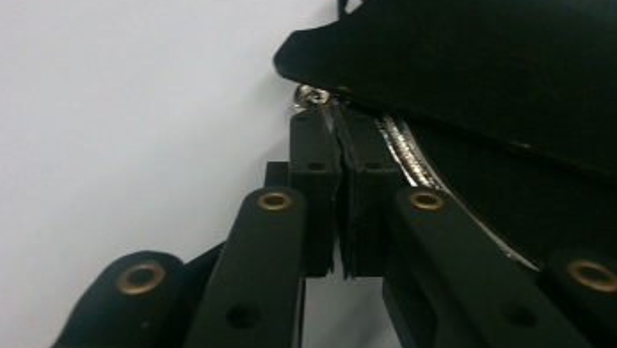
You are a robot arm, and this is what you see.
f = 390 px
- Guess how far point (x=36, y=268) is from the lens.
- 110 mm.
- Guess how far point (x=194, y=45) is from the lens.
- 145 mm.
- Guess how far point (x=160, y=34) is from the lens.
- 150 mm.
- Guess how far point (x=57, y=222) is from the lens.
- 117 mm.
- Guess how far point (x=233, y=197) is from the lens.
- 115 mm.
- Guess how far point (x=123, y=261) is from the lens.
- 62 mm.
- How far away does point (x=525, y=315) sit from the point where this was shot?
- 52 mm.
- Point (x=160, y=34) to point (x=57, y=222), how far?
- 79 mm.
